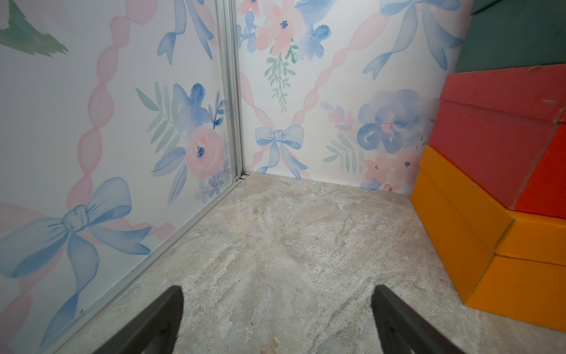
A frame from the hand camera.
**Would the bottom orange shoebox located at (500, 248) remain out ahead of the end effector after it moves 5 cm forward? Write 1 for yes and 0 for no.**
1

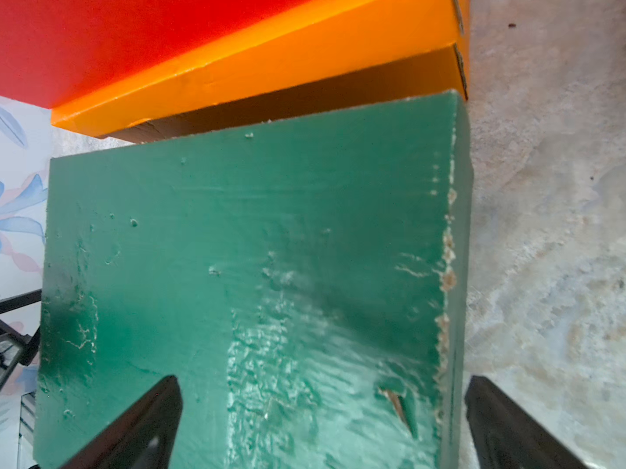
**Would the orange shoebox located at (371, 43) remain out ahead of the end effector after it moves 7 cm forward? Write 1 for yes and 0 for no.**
1

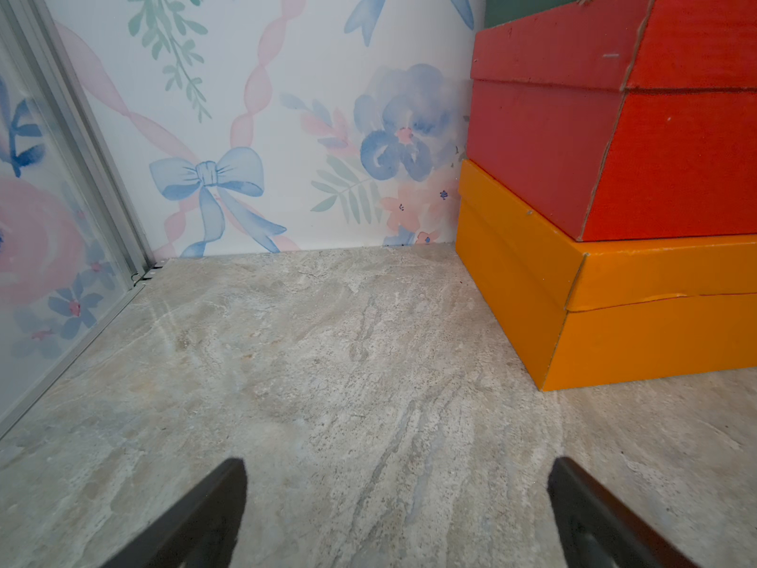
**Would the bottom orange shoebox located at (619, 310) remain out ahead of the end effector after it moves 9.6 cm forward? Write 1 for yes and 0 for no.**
1

